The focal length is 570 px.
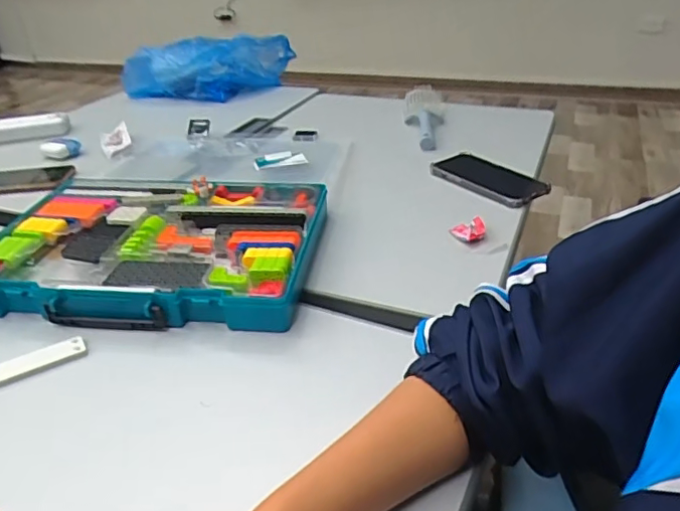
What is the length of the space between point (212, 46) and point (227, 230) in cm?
71.5

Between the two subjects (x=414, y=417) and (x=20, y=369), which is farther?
(x=20, y=369)

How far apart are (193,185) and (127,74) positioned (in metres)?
0.661

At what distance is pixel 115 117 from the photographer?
3.632 feet

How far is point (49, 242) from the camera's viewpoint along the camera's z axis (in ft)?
2.124

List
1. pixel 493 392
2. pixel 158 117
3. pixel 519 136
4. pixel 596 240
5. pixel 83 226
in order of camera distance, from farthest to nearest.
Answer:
pixel 158 117 > pixel 519 136 > pixel 83 226 > pixel 493 392 > pixel 596 240

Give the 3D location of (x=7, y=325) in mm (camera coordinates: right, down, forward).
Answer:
(-330, 69, 565)

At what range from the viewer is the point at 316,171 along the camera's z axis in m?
0.833

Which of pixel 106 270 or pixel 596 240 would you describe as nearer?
pixel 596 240

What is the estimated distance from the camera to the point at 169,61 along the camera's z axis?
3.890 ft

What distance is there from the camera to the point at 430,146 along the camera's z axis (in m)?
0.920

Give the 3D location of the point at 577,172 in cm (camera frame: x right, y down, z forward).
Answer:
(96.3, -33.6, 230.6)

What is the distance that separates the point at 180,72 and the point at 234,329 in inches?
32.32

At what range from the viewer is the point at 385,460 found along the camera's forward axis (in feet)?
1.149

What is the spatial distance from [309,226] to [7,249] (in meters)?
0.330

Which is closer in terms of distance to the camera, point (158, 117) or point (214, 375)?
point (214, 375)

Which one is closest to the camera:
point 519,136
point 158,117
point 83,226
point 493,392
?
point 493,392

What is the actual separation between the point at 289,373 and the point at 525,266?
230 mm

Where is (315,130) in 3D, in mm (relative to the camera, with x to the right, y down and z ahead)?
(-44, -222, 1011)

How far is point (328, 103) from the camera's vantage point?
115.2 centimetres

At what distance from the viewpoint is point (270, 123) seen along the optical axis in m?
1.060

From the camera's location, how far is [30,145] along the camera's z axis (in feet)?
3.302

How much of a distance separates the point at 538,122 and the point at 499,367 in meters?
0.759
